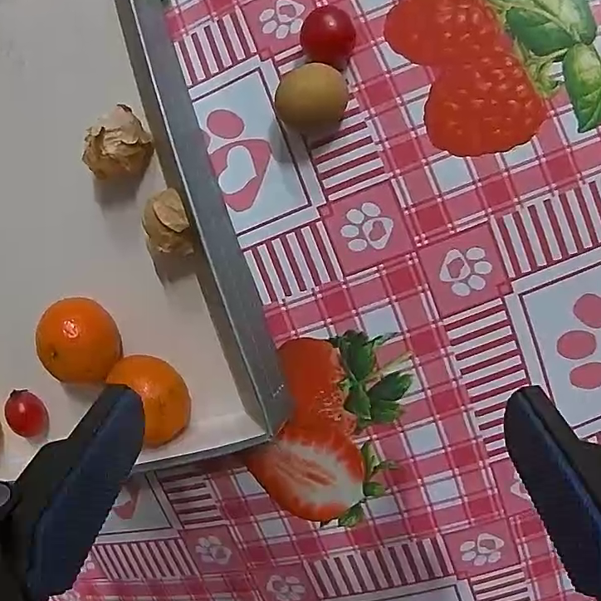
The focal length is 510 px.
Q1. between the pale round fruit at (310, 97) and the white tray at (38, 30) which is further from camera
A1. The white tray.

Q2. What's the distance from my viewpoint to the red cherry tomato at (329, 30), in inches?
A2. 7.1 in.

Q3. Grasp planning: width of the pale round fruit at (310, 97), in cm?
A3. 2.6 cm.

